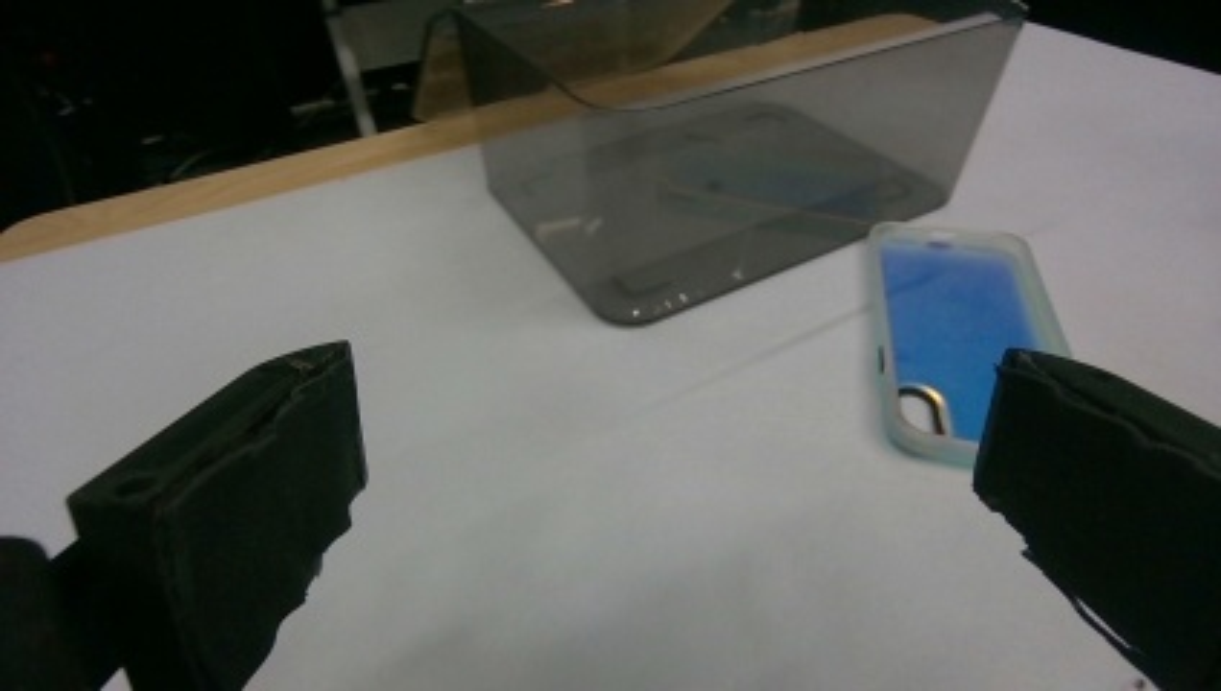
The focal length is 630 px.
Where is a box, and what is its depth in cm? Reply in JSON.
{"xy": [715, 131], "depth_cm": 22.9}
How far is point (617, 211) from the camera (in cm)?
23.8
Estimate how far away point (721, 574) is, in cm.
19.5
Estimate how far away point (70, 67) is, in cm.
132.9
